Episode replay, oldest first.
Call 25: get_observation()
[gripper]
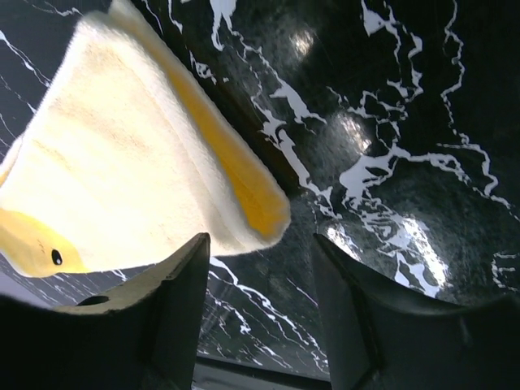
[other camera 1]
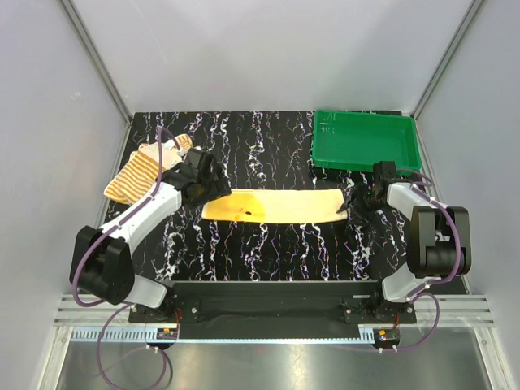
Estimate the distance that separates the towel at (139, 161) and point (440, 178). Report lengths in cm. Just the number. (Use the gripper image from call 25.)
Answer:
14
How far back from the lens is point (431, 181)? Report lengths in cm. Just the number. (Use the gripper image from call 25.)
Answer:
11
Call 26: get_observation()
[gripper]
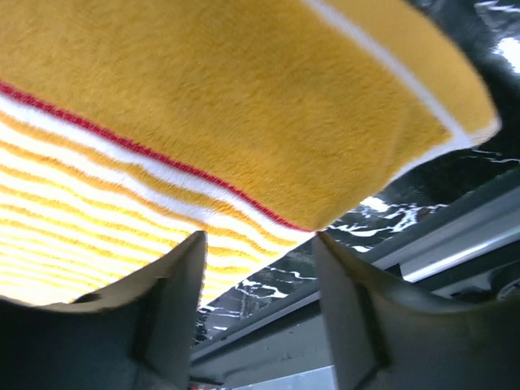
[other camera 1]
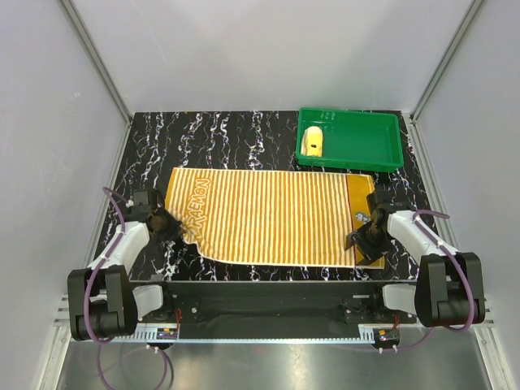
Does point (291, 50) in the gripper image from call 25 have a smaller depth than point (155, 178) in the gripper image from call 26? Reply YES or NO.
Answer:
YES
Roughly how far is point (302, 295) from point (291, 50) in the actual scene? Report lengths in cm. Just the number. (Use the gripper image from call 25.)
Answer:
16
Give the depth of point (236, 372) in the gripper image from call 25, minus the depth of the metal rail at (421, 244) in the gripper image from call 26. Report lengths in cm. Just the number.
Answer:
24
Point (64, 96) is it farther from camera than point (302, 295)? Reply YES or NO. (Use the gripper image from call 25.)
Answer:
NO
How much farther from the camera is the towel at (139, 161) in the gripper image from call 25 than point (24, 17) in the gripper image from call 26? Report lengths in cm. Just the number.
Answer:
8
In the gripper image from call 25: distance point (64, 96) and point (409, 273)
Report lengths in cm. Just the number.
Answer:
19
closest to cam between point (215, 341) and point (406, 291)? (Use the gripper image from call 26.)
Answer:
point (406, 291)
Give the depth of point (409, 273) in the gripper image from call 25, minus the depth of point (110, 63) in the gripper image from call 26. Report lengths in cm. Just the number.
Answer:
6
